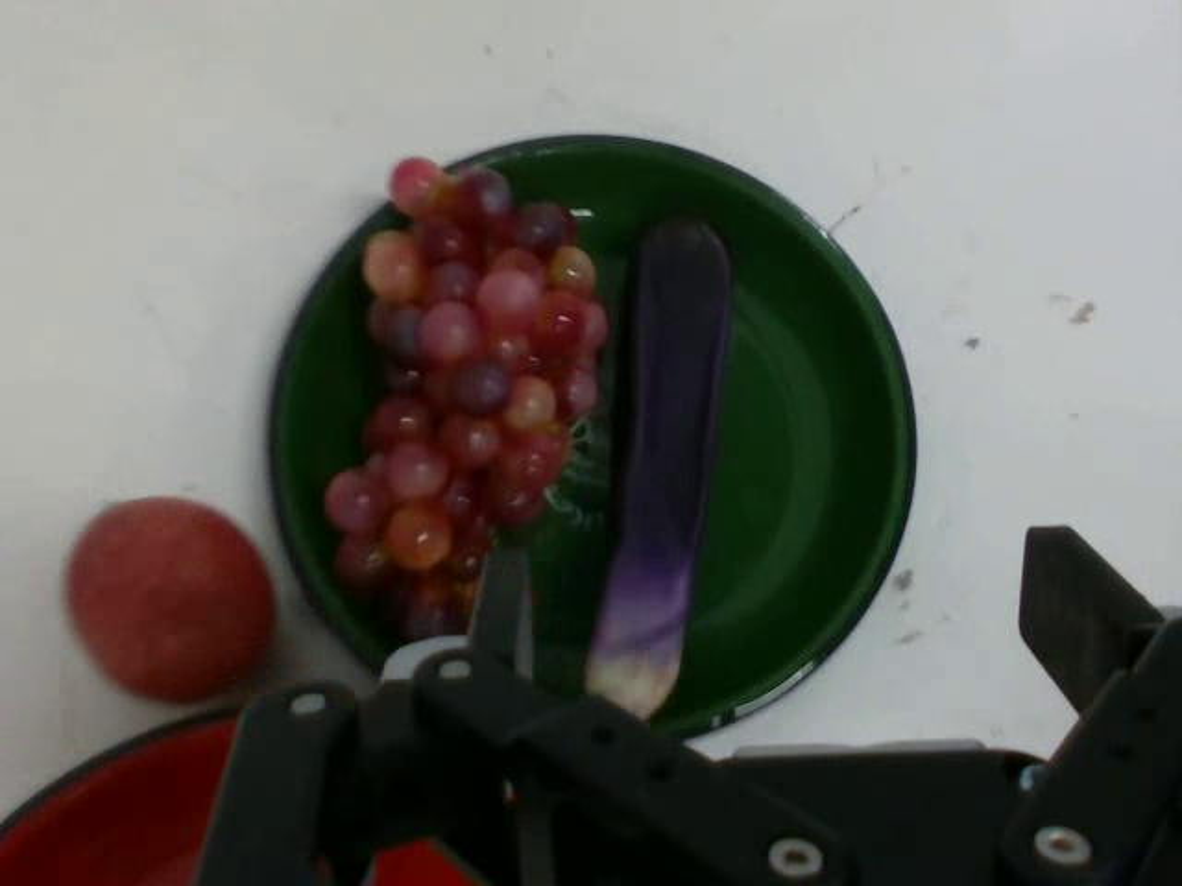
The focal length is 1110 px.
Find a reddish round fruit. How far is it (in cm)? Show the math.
Location: (170, 595)
Edge pixels: (157, 496), (183, 703)
Apparent span = sqrt((183 - 157)^2 + (703 - 496)^2) = 209 px
Actual span ≈ 6.6 cm
Distance = focal length * actual span / apparent span = 1110 * 6.6 / 209 = 35.1 cm
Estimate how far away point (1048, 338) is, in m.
0.440
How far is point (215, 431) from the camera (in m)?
0.407
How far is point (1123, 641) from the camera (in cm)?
14.3
